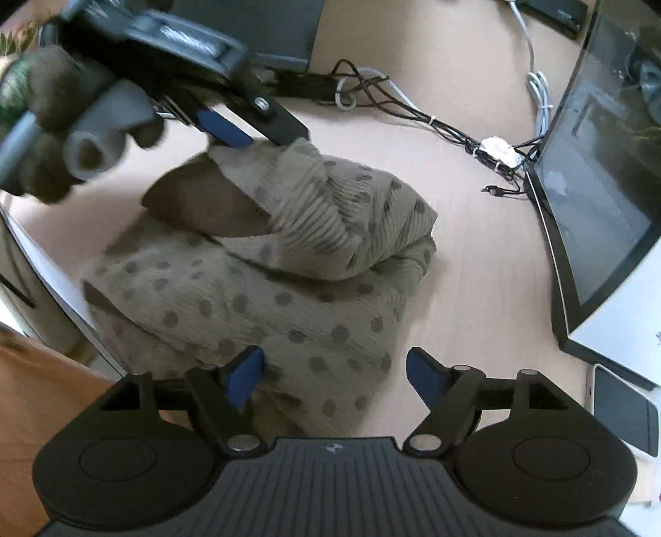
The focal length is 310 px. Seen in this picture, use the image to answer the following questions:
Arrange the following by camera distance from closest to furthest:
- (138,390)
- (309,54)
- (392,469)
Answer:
(392,469) → (138,390) → (309,54)

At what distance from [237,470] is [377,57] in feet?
1.954

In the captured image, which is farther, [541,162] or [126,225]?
[541,162]

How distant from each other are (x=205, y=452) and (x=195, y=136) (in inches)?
16.20

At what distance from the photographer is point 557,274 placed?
0.259 meters

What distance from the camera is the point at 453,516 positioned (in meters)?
0.036

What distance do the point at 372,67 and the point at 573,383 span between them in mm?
562

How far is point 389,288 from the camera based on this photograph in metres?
0.200

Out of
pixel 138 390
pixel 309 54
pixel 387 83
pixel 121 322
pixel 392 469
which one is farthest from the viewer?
pixel 387 83

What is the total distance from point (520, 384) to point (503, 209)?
14.10 inches

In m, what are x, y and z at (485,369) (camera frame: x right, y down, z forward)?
(0.117, 0.065, 0.205)

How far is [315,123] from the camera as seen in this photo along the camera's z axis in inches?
16.50

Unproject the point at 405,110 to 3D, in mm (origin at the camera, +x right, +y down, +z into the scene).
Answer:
(135, -308, 483)

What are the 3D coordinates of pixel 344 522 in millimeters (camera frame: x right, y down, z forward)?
(2, 37, 37)

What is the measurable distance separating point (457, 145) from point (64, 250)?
1.880ft

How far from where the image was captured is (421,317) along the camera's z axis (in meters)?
0.228

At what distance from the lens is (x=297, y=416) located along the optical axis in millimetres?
151

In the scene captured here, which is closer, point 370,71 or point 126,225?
point 126,225

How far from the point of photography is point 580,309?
202 millimetres

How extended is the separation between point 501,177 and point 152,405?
1.710 ft

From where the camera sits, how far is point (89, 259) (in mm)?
209

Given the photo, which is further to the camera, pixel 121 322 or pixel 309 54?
pixel 309 54

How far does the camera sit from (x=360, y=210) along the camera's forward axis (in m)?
0.179
